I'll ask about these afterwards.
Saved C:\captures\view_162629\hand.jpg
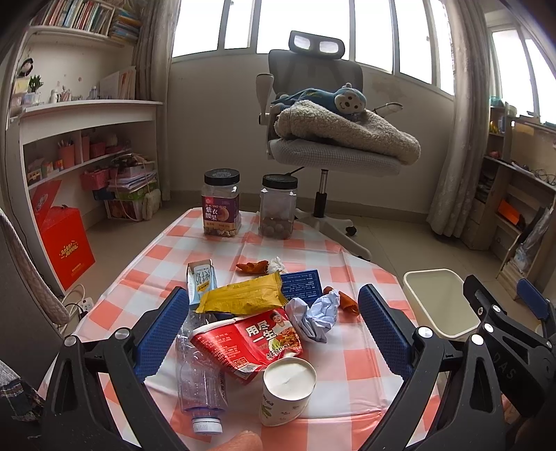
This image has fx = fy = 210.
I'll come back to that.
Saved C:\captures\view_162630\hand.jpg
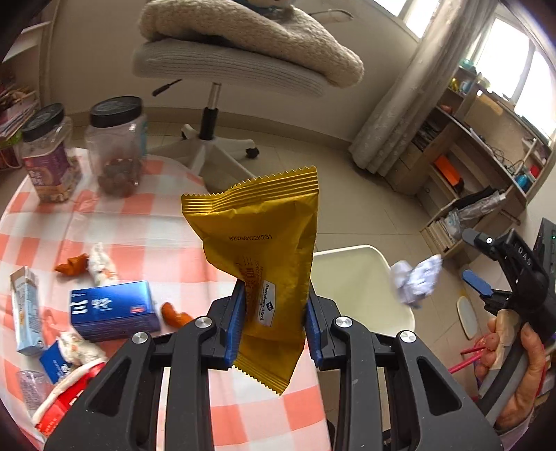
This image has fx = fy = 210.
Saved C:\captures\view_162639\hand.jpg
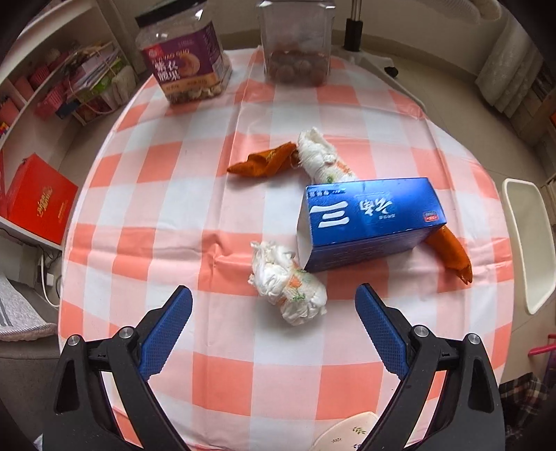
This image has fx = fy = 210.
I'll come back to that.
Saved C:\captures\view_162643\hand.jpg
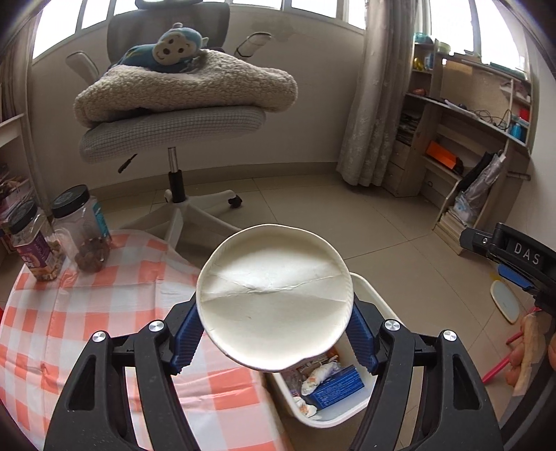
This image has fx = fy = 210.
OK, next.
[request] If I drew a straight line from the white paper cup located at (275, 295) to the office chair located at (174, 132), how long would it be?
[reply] 40.1 centimetres.
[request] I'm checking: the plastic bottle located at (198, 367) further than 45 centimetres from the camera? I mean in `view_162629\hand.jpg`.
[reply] No.
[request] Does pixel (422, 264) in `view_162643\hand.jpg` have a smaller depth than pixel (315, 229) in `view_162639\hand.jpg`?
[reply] No.
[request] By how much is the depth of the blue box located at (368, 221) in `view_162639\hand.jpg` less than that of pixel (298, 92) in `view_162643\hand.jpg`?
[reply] 93.2 centimetres.
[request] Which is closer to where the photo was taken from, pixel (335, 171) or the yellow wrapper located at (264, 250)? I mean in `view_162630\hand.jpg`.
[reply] The yellow wrapper located at (264, 250).
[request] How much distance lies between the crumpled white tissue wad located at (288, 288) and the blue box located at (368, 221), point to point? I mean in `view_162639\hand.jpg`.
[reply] 6.5 centimetres.
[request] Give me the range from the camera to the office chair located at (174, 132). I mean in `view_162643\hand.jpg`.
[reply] 36.0 centimetres.
